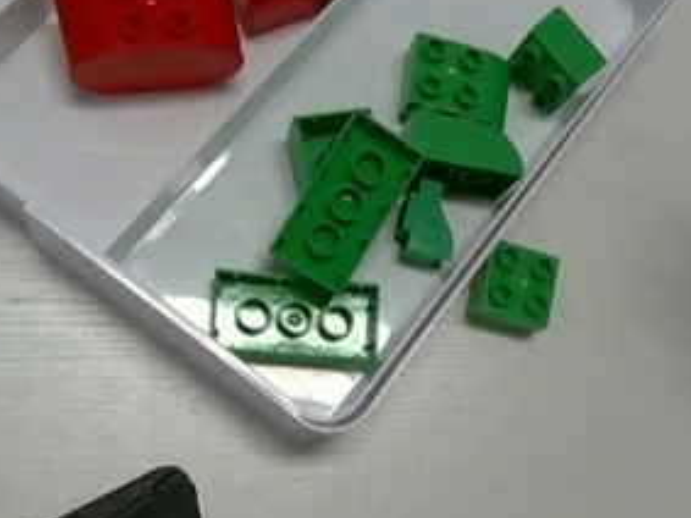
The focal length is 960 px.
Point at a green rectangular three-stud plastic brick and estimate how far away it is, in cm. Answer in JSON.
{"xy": [369, 167], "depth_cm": 36.8}
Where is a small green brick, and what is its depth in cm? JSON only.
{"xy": [553, 59], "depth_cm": 40.3}
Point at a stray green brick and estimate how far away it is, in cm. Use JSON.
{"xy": [267, 316], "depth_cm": 37.2}
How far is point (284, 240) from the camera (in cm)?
36.1
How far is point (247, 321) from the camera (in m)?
0.371
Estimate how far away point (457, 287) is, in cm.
37.0
